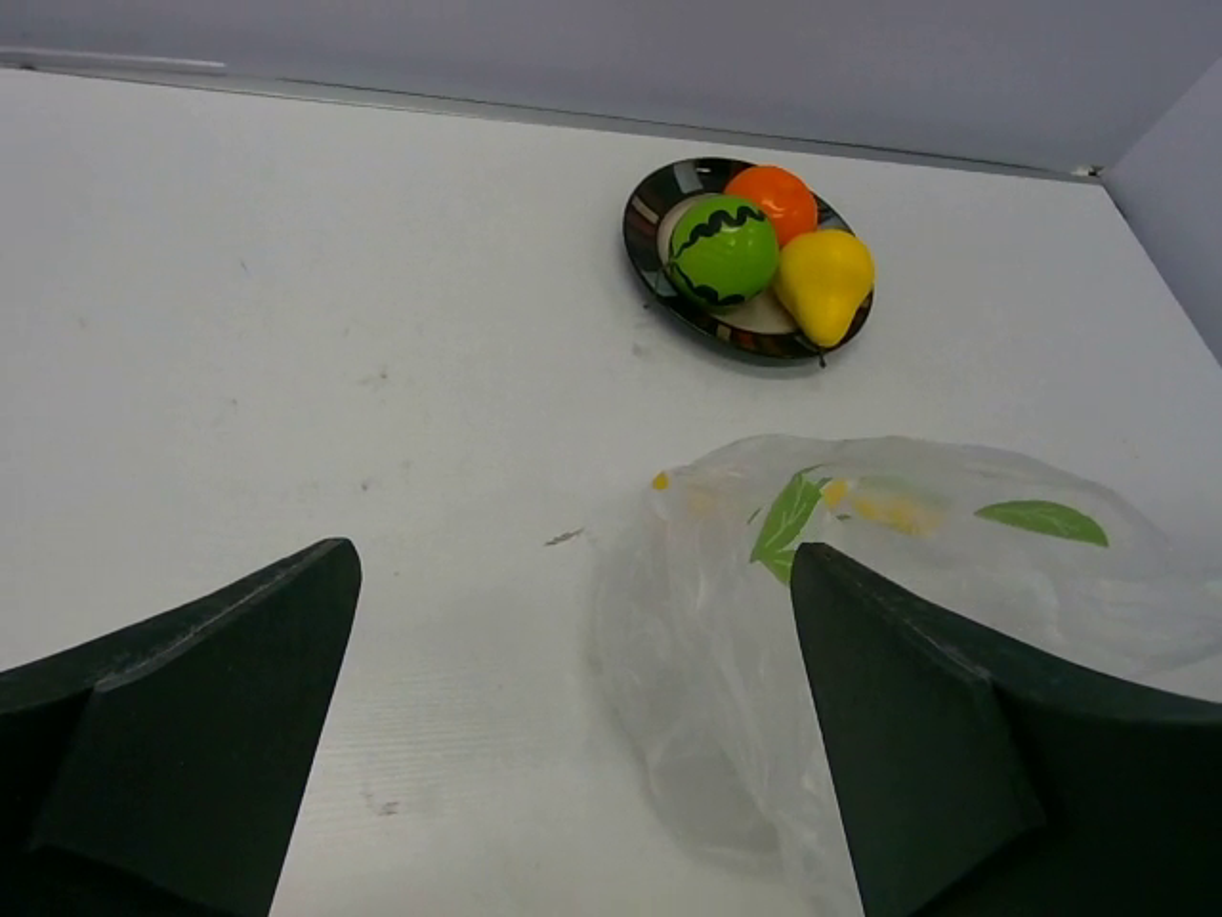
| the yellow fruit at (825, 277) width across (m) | 0.068 |
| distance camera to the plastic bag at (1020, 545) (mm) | 560 |
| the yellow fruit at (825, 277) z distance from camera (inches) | 22.0 |
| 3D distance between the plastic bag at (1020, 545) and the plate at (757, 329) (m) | 0.258 |
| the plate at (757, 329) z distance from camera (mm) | 585 |
